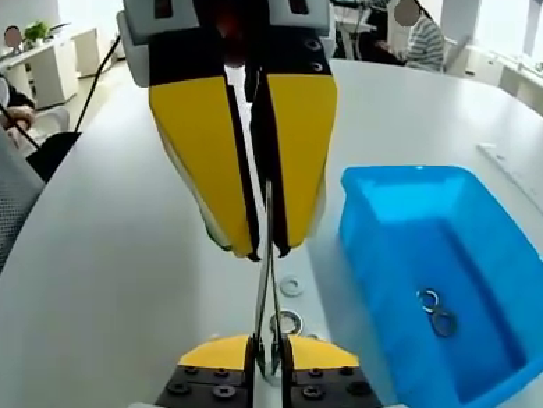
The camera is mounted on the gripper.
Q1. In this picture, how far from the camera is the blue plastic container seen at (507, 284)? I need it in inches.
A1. Estimated at 6.1 in.

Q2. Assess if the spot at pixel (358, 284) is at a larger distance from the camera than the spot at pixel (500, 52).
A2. No

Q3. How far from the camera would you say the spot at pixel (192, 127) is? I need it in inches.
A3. About 2.7 in.

